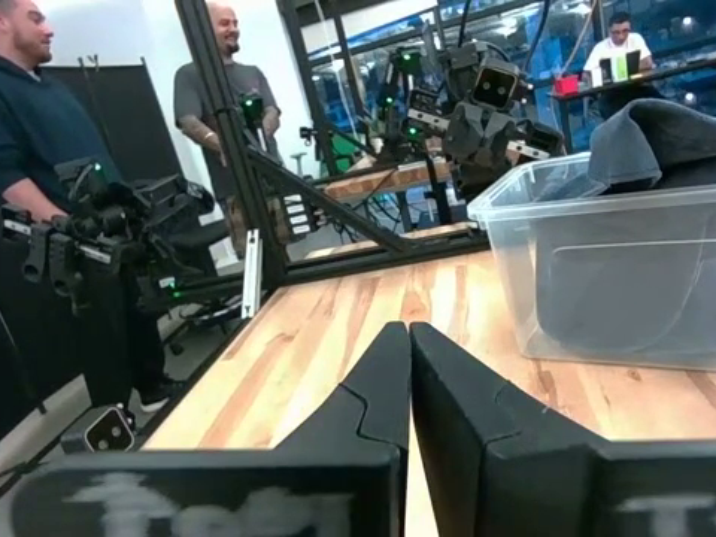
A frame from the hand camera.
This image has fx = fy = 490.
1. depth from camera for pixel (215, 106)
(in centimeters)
Looks like 74.3cm.
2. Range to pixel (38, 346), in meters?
That's 2.631m.
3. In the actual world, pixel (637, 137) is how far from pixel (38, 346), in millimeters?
Best guess: 3048mm.
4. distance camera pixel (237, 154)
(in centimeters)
I'd say 76.5cm.
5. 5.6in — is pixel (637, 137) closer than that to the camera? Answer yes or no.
No
